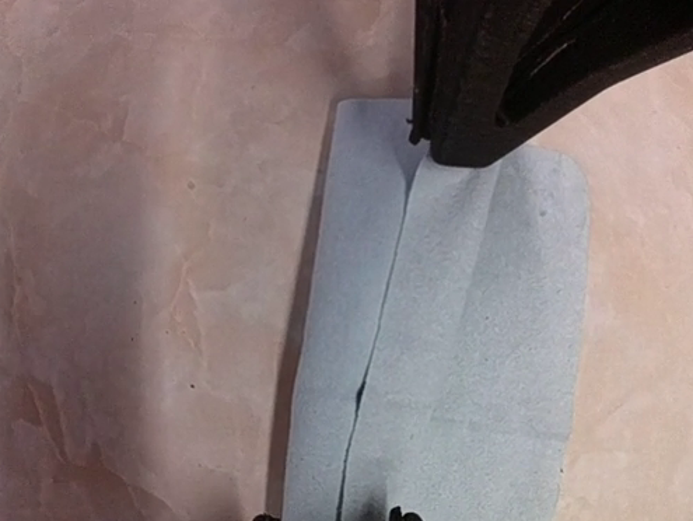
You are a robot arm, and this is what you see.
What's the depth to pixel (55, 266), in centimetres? ~11.8 centimeters
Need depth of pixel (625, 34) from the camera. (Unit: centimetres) ~7.3 centimeters
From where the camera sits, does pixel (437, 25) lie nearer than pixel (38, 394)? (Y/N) Y
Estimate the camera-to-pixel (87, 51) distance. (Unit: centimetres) ~13.0 centimeters
